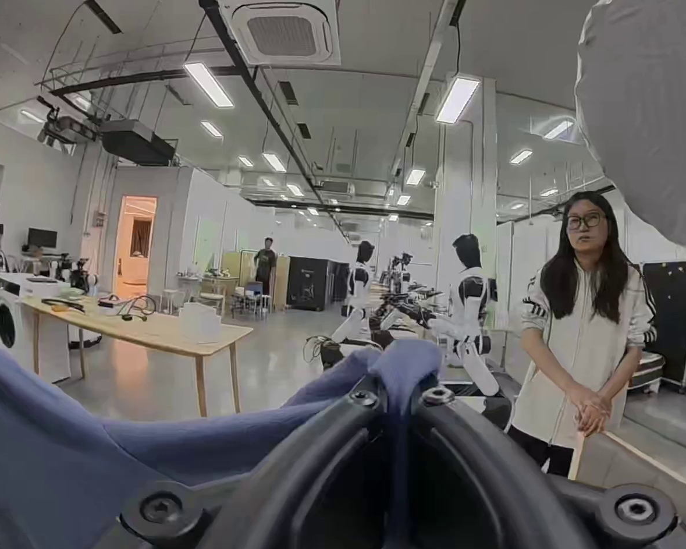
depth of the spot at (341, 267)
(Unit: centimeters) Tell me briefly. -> In this image, the depth of the spot at (341, 267) is roughly 786.8 centimeters.
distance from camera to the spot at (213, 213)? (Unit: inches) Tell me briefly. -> In this image, the depth of the spot at (213, 213) is roughly 286.7 inches.
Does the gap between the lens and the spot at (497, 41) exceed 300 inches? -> No.
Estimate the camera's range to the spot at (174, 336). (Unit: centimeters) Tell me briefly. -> From where the picture was taken, the spot at (174, 336) is about 184.1 centimeters away.
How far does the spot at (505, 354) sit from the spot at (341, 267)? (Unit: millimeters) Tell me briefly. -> Straight-line distance, the spot at (341, 267) to the spot at (505, 354): 4859 millimeters.
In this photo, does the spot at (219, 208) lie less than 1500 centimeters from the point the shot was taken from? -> Yes.
